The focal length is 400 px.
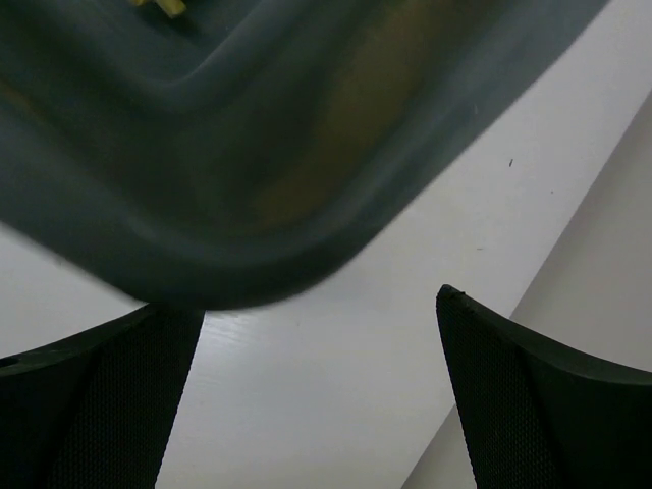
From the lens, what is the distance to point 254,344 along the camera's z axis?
0.29 meters

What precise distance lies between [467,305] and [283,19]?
0.595ft

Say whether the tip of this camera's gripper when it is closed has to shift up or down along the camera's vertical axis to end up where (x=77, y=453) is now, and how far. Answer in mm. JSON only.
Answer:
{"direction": "down", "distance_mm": 22}

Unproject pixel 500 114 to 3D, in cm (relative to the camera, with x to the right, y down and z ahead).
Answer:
(13.7, -10.5, 33.0)

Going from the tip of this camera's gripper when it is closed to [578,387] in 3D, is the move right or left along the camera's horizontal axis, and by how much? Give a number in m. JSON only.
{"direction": "right", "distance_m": 0.044}

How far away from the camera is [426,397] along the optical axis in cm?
42.4

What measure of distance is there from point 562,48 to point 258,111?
0.28 meters

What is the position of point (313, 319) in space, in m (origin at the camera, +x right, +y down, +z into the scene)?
(-0.017, 0.060, 0.309)

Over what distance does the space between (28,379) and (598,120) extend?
48.9cm

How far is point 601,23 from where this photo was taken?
0.36 metres

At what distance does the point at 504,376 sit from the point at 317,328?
23.4 centimetres

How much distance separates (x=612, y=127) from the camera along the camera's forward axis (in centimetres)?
42.1

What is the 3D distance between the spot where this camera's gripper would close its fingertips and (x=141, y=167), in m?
0.13

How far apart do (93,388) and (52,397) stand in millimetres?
12

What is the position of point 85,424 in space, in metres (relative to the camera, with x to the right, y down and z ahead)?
(-0.050, 0.036, 0.079)

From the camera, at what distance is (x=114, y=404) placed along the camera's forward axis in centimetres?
8.9

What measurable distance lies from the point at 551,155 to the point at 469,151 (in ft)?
0.38

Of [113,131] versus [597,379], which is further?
[113,131]

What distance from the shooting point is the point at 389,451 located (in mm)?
430

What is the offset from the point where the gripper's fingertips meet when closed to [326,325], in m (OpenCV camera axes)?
(-0.001, 0.047, 0.168)

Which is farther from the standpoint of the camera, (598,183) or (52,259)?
(598,183)

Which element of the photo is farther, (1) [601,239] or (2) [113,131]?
(1) [601,239]

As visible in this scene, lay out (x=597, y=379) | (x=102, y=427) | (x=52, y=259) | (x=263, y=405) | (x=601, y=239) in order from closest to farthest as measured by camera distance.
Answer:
(x=597, y=379) → (x=102, y=427) → (x=52, y=259) → (x=263, y=405) → (x=601, y=239)

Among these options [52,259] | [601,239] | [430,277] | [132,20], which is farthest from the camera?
[601,239]

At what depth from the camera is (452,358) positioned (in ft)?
0.42

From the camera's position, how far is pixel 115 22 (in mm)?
182

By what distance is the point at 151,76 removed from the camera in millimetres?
201
